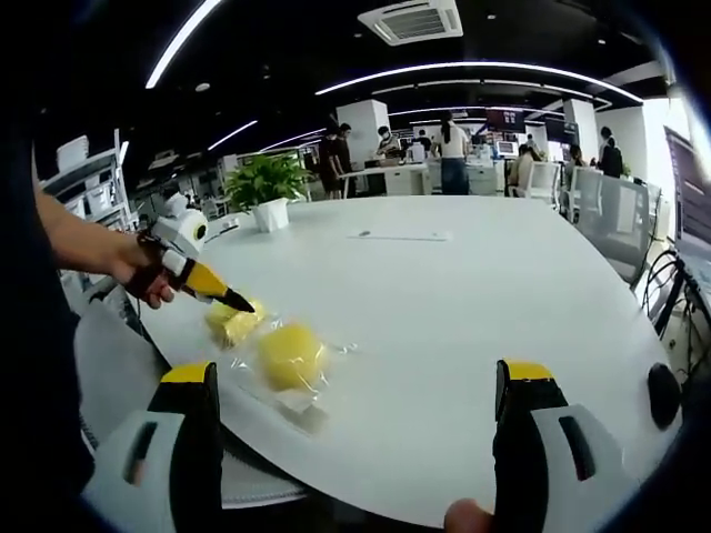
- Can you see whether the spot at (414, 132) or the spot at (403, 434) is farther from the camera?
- The spot at (414, 132) lies farther out.
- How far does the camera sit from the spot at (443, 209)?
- Maybe 0.874 m.
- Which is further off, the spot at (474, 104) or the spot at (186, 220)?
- I think the spot at (474, 104).
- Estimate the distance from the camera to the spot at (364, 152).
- That's 4.940 m.
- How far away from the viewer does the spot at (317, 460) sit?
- Around 0.154 m.
